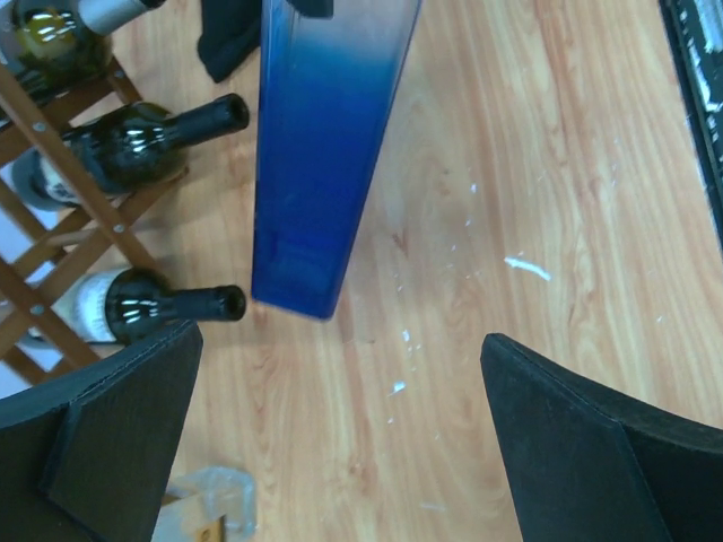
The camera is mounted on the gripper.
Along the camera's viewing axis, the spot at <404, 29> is 19.0cm out.
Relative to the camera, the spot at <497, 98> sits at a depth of 36.7cm.
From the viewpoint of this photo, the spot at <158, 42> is 56.2cm away.
